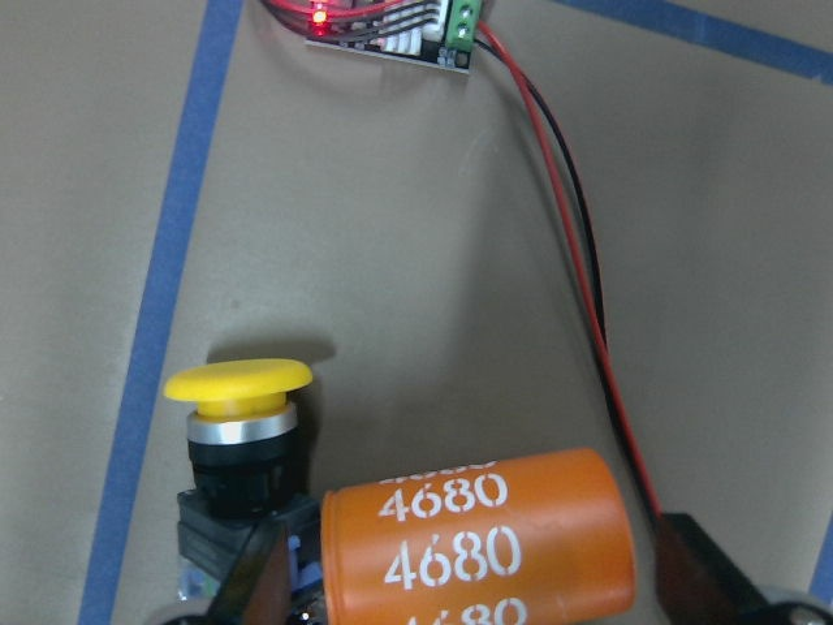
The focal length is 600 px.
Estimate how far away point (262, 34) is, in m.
0.182
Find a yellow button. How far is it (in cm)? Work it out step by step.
Location: (238, 389)
Endpoints: (166, 395), (303, 385)
Size in pixels = √((303 - 166)² + (395 - 385)²) = 137 px
Physical size ≈ 3.5 cm
Depth = focal length · physical size / size in pixels = 600 · 3.5 / 137 = 15.3 cm
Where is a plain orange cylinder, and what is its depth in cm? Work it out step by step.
Location: (522, 541)
Endpoints: (324, 570), (629, 528)
Size in pixels = √((629 - 324)² + (570 - 528)²) = 308 px
Physical size ≈ 7.9 cm
Depth = focal length · physical size / size in pixels = 600 · 7.9 / 308 = 15.4 cm
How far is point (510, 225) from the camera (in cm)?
19.3
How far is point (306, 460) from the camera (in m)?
0.193
